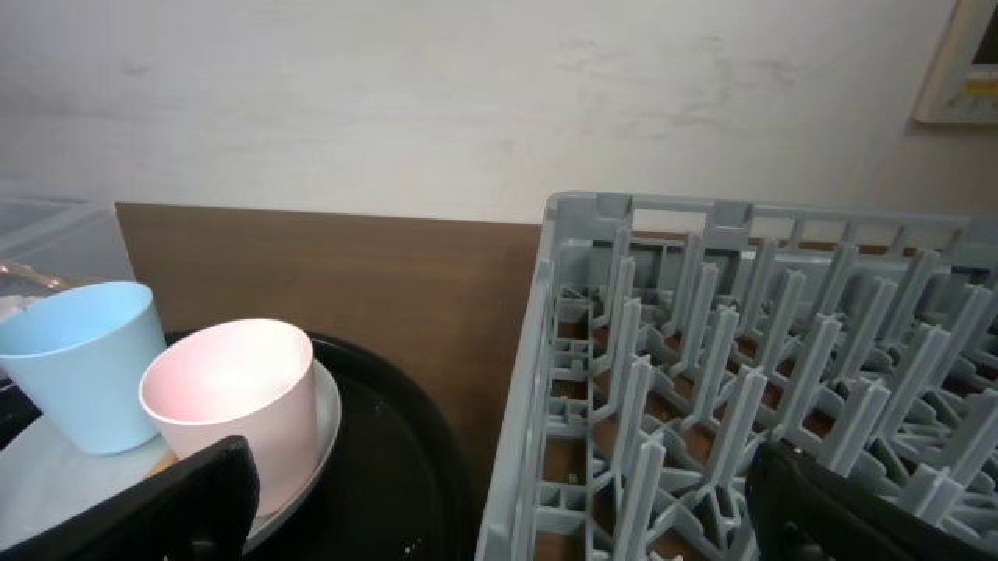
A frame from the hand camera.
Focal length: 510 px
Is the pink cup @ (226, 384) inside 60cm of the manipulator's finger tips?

Yep.

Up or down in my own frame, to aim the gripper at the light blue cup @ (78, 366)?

Down.

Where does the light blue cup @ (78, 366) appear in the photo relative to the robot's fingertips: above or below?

Above.

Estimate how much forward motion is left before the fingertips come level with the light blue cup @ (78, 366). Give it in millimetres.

141mm.

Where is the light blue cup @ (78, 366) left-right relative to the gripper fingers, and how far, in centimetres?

Left: 21.4cm.

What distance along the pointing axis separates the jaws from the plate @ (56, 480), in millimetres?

139mm.

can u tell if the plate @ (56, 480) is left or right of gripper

Left.

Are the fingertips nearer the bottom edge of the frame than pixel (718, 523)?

Nope.

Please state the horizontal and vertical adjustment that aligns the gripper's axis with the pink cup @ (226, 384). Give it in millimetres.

Left: 148mm, then down: 95mm.

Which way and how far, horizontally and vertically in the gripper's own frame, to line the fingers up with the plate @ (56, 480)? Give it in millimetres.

Left: 251mm, then down: 152mm.

